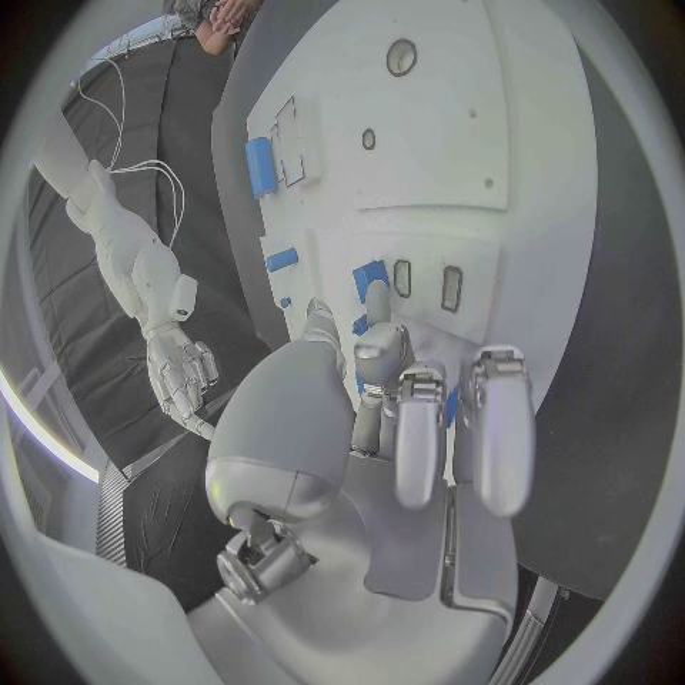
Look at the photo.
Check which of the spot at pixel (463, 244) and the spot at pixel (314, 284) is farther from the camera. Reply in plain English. the spot at pixel (314, 284)
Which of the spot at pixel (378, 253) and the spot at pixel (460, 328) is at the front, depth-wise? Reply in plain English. It looks like the spot at pixel (460, 328) is nearer.
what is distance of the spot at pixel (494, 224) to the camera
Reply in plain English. Estimated at 7.9 centimetres.
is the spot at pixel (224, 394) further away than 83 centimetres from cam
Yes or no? Yes.
